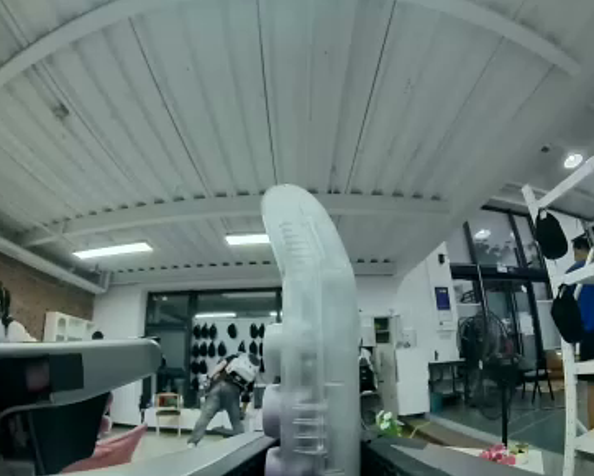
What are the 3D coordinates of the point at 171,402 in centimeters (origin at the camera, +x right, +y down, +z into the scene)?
(-210.7, 249.1, 318.0)

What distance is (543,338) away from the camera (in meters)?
3.664

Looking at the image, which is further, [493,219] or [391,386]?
[493,219]

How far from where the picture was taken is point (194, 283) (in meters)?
4.290

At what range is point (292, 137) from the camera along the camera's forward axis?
206.7cm

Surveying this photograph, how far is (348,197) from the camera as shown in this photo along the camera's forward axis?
265.1cm

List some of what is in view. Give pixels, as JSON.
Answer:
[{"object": "calculator", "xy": [312, 427]}]

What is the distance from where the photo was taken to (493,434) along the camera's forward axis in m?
1.442

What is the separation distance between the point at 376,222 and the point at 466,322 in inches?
105.73

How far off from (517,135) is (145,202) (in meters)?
3.602

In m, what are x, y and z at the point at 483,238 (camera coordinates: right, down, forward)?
(4.414, -0.211, 5.106)

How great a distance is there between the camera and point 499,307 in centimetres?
414.4

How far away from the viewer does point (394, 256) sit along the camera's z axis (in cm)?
402.9

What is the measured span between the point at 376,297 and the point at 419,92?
321.8 centimetres

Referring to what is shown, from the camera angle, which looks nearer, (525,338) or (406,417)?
(406,417)

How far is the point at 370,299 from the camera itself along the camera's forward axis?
13.192ft

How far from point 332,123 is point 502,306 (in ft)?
16.991

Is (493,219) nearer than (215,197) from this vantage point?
No
